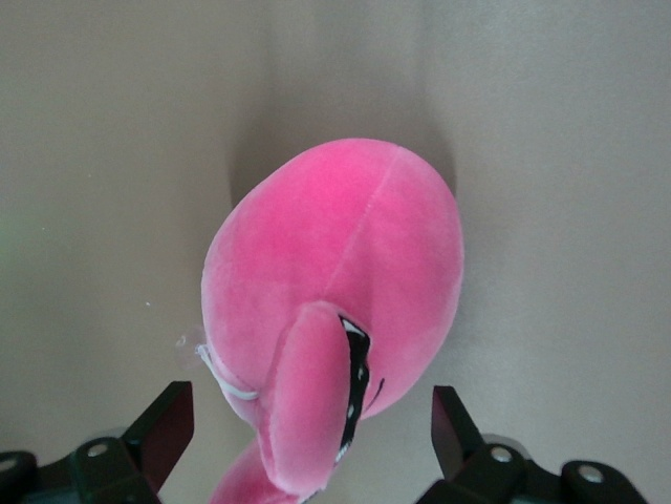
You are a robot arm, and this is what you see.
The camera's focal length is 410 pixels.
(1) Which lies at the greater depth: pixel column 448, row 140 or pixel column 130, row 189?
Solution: Pixel column 130, row 189.
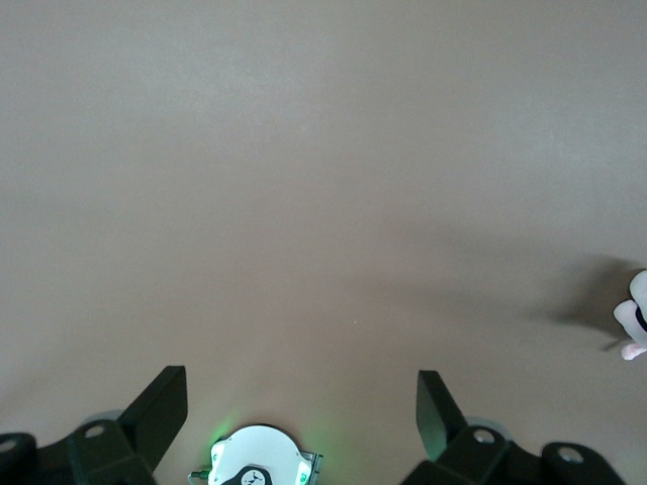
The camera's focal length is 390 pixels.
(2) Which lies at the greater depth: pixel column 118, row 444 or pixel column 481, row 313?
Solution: Pixel column 481, row 313.
